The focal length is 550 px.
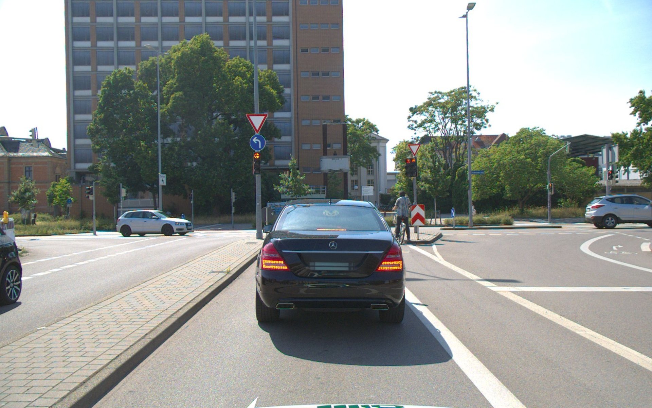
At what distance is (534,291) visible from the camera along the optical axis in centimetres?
948

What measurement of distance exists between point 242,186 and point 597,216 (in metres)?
39.7

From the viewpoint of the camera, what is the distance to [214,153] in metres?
60.5

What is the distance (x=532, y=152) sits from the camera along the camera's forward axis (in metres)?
50.1

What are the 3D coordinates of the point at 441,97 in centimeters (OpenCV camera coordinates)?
(1514, -1354, 7516)

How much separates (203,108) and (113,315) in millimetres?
53854

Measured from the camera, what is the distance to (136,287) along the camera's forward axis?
897 centimetres

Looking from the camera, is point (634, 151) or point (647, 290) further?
point (634, 151)

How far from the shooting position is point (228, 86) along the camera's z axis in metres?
59.6

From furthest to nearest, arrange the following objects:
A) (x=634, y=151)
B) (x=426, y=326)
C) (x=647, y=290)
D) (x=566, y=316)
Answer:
(x=634, y=151), (x=647, y=290), (x=566, y=316), (x=426, y=326)

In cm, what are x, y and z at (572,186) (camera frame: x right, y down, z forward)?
(2293, -130, 5227)

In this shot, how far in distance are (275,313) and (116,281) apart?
5464 mm

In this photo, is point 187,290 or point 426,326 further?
point 187,290

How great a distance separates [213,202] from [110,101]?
15257 millimetres

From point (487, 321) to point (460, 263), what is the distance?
6854 millimetres

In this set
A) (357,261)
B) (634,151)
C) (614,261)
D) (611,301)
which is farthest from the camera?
(634,151)

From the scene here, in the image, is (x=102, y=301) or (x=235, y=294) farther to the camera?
(x=235, y=294)

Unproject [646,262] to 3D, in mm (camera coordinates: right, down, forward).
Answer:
(7996, 1503, 13915)

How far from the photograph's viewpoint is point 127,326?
6181 millimetres

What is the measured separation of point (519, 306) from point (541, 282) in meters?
2.78

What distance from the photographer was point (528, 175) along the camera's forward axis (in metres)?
48.6

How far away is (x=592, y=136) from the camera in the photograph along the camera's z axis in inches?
3118

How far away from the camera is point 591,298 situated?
8893mm
